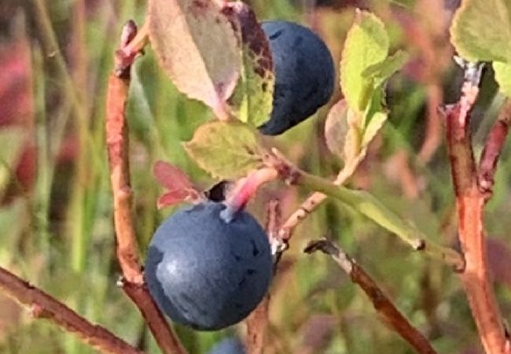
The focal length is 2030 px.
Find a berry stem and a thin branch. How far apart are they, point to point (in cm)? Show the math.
Berry stem: pixel (246, 191), depth ≈ 12.7 cm
Thin branch: pixel (369, 210), depth ≈ 12.4 cm
Gap in the image plane ≈ 0.8 cm
Depth gap = 12.7 - 12.4 = 0.3 cm
Distance = sqrt(gap in the image plane^2 + depth gap^2) = sqrt(0.8^2 + 0.3^2) = 0.9 cm
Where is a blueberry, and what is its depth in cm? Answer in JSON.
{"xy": [207, 266], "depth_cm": 12.8}
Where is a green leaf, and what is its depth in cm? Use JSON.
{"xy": [362, 57], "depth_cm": 13.3}
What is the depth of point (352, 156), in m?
0.134
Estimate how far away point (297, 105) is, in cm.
13.7
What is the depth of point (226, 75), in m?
0.126
